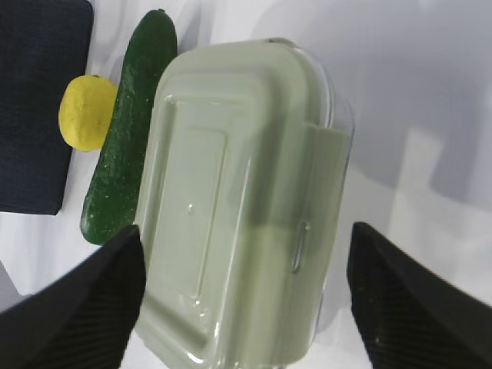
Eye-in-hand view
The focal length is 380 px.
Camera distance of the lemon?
333 mm.
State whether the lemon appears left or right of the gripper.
Left.
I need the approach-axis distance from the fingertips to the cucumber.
144 mm.
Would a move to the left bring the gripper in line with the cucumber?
Yes.
